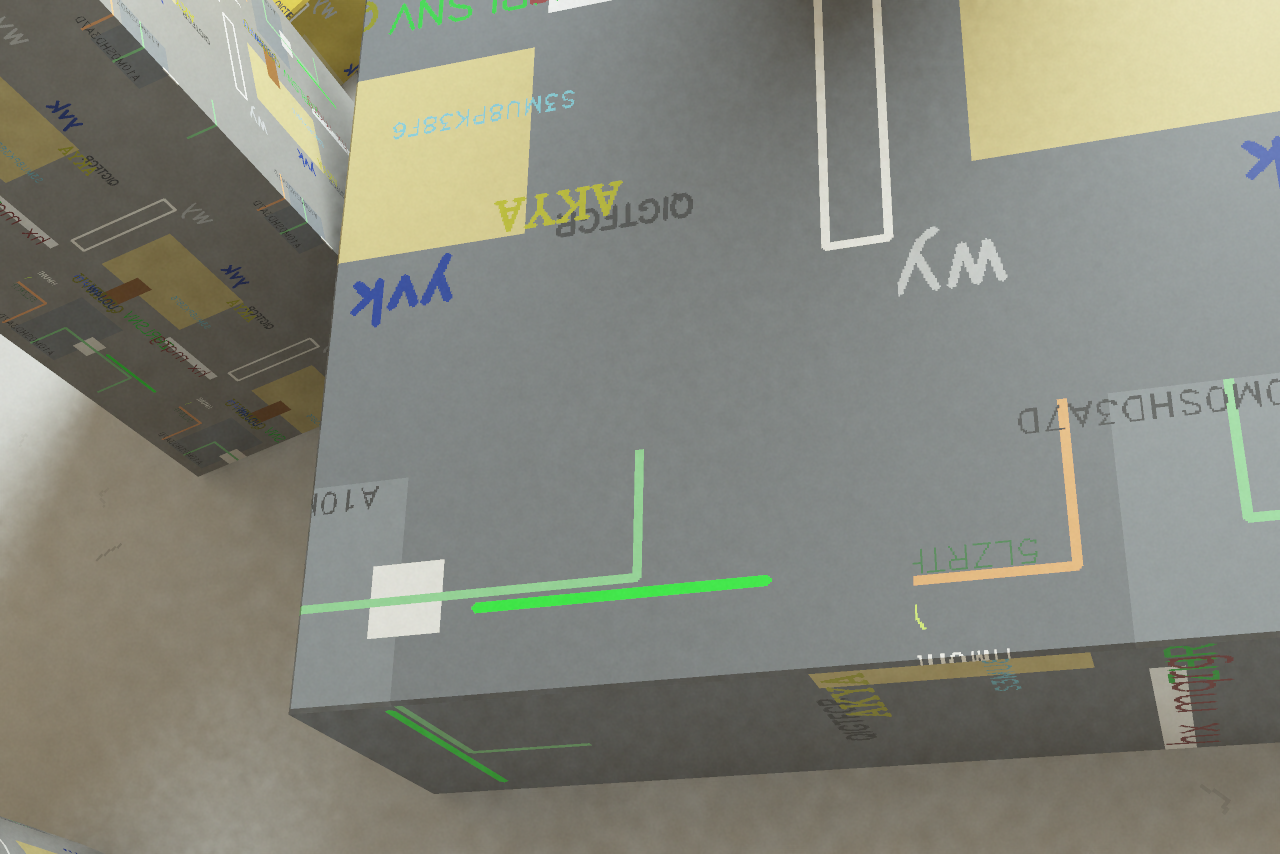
Distance of the spot at (779, 132) relative to the spot at (687, 783)? Answer in m. Just the number. 0.132
Report the point-to-point distance between the spot at (344, 65) and the spot at (297, 72). Answer in m. Just the number. 0.073
how about the spot at (344, 65), is it farther than 0.6 metres from the camera no
Looking at this photo, what's the depth of the spot at (779, 132)? Answer in m. Just the number. 0.330
